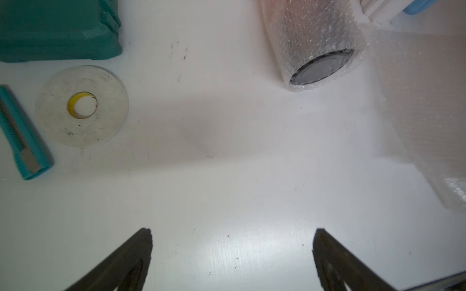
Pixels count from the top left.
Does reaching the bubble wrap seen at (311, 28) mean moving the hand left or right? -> right
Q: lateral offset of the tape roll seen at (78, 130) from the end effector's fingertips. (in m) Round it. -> 0.23 m to the left
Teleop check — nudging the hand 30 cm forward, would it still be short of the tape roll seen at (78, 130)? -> no
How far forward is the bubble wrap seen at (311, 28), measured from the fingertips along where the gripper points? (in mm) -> approx. 204 mm
